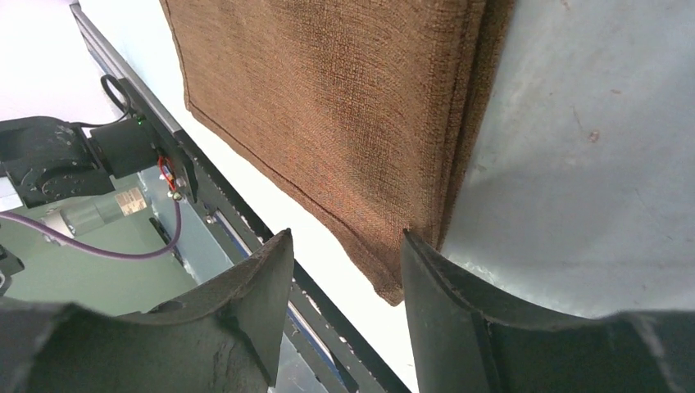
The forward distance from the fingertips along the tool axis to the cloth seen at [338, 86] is 3.6 cm.
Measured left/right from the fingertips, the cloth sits 0.3 cm to the left.
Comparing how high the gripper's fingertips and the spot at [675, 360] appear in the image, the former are higher.
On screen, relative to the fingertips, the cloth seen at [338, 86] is higher.
